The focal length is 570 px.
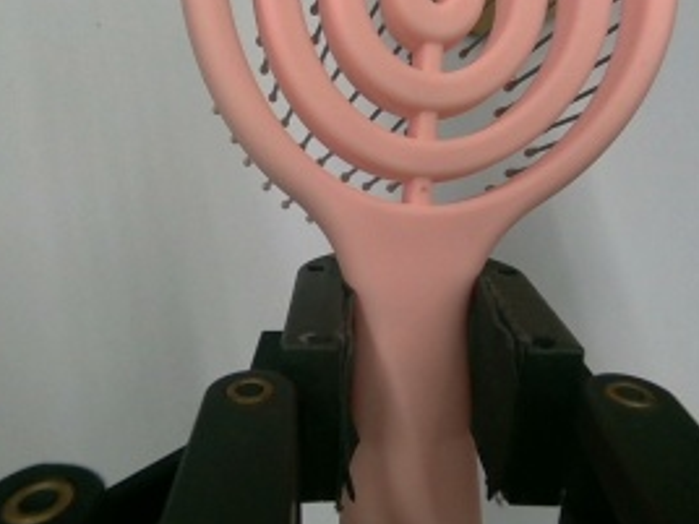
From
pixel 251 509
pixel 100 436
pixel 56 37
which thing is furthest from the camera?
pixel 56 37

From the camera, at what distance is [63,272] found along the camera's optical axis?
210 mm

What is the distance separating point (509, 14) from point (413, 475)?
7.1 centimetres

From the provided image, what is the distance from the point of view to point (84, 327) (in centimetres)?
20.8

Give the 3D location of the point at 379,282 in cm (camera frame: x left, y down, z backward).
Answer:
(-0.5, 0.3, -8.6)

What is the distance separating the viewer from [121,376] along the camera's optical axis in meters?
0.21

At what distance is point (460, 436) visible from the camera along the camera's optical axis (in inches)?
3.39

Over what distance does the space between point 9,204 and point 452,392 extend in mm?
195

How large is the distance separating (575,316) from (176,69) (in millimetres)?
196

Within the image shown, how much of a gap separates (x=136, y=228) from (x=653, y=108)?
23.7 cm

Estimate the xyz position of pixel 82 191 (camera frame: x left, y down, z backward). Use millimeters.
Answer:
(103, -27, -217)

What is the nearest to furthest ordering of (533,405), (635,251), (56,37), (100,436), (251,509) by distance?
(251,509)
(533,405)
(100,436)
(56,37)
(635,251)

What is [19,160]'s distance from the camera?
0.21 meters

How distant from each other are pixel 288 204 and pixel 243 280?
0.04 meters

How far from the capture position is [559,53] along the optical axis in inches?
3.37

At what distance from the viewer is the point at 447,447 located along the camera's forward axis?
0.279 feet

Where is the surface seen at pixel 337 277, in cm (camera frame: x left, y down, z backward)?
(0.2, 0.3, -9.1)

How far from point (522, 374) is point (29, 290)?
7.67 inches

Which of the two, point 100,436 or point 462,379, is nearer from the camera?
point 462,379

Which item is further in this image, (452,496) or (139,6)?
(139,6)

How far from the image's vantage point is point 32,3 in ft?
0.74

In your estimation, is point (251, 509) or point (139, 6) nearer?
point (251, 509)

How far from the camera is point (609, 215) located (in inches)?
9.89
